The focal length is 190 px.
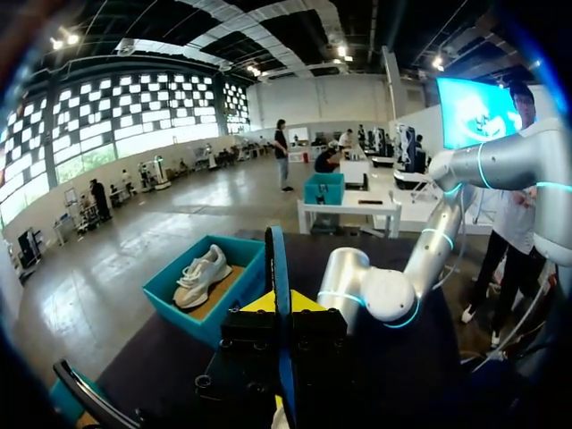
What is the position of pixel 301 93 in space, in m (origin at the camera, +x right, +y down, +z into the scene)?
(0.772, -5.686, 7.197)

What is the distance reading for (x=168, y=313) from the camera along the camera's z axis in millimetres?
423

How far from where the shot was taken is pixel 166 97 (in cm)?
588.2

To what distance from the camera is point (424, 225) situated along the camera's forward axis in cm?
209.6

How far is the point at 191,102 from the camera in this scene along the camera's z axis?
22.332ft

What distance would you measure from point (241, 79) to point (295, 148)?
5.018 m

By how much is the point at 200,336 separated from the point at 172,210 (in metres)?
4.496

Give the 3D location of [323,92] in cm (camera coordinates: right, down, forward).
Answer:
(168.4, -553.2, 682.7)

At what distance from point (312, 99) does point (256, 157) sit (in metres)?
3.832

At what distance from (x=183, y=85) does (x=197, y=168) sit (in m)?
4.267

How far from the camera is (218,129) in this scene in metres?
7.983

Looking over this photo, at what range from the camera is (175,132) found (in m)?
6.790

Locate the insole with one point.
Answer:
[278,259]

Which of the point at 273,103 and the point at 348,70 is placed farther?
the point at 273,103

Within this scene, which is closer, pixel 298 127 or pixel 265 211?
pixel 265 211

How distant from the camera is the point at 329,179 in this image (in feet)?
5.474

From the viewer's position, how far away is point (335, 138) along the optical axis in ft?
23.626

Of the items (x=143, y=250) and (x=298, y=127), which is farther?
(x=298, y=127)
